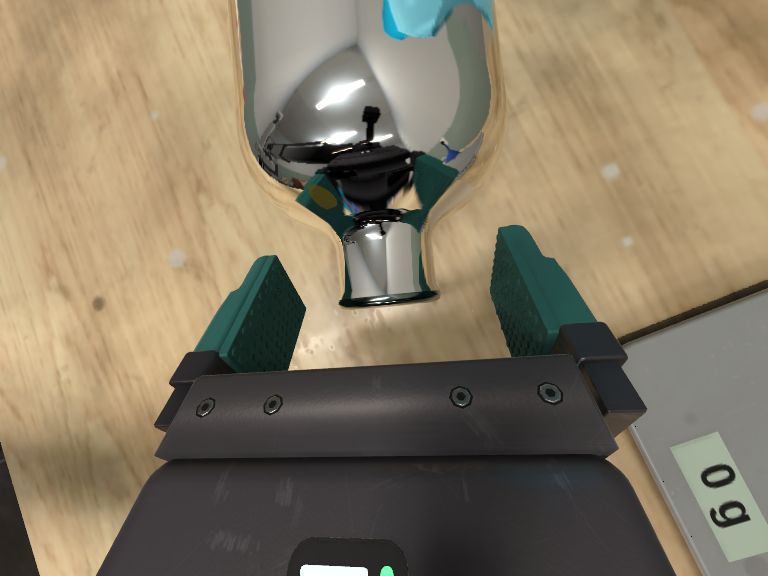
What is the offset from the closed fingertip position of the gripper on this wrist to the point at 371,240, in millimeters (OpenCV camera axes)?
(-7, -12, -23)

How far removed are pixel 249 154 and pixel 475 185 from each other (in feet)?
0.286

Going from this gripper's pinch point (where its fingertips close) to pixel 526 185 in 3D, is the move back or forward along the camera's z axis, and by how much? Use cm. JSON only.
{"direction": "forward", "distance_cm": 4.6}

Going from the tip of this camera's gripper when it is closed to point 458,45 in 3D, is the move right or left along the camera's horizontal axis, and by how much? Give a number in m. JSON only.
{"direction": "right", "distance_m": 0.020}

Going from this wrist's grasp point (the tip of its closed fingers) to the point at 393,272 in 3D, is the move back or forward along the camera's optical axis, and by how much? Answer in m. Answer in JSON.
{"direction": "back", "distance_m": 0.024}

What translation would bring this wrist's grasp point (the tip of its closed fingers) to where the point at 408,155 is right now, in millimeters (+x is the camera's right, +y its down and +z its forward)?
(6, -35, -44)

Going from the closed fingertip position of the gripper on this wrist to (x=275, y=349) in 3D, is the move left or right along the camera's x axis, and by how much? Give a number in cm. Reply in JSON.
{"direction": "left", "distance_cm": 4.7}

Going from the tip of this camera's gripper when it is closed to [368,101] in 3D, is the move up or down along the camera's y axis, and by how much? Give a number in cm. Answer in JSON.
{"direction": "up", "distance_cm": 4.5}

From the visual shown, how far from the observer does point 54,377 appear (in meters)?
0.225

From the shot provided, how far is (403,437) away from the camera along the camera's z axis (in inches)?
2.19

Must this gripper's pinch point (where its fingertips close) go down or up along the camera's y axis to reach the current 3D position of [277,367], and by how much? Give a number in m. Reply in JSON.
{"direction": "down", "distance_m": 0.040}

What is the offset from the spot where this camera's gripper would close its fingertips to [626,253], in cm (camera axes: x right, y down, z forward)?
(14.4, -1.4, 3.6)

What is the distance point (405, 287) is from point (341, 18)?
0.082 meters

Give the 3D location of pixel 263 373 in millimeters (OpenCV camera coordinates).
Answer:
(-31, 22, 72)

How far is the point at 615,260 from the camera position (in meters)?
0.168

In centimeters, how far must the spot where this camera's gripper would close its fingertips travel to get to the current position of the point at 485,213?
9.0

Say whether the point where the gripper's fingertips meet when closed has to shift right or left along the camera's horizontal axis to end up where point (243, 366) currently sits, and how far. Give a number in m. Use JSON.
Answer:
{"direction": "left", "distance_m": 0.050}

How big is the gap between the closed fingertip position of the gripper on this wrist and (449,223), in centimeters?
7.5

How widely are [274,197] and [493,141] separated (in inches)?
3.38

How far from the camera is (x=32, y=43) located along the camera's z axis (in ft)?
0.784
